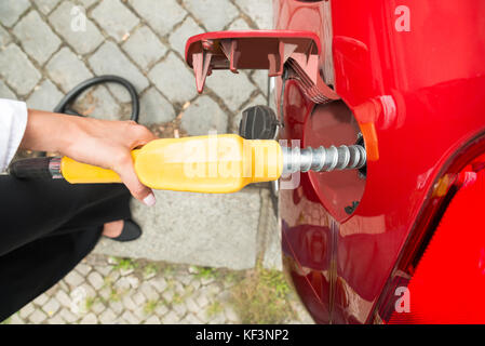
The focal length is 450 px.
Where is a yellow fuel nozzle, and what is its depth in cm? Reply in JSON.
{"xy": [202, 163], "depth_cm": 51.8}
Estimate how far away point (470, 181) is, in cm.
56.2
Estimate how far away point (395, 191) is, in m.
0.573
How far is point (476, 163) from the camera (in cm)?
55.7
